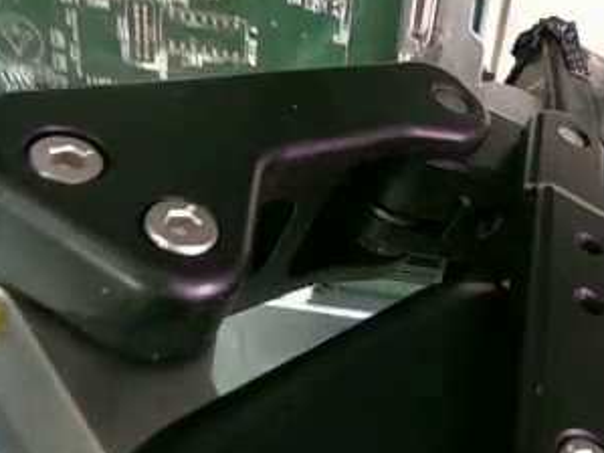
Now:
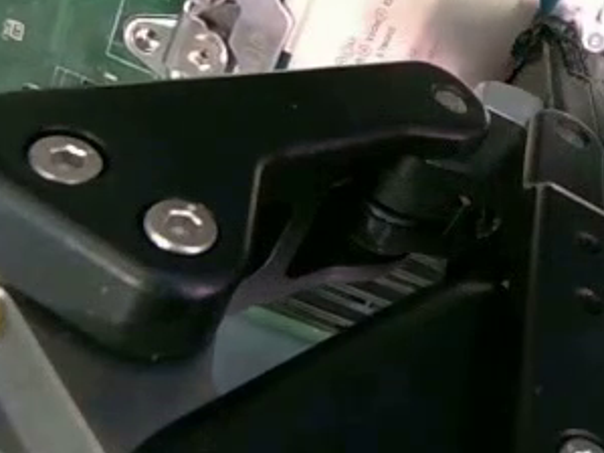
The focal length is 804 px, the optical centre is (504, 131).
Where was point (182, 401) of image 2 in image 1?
on the gripper
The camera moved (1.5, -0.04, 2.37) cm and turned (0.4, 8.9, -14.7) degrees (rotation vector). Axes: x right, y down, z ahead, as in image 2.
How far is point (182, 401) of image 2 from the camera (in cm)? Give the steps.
Same point in image 1: it moves with the camera, so can't triangulate
Estimated depth ~ 7.1 cm
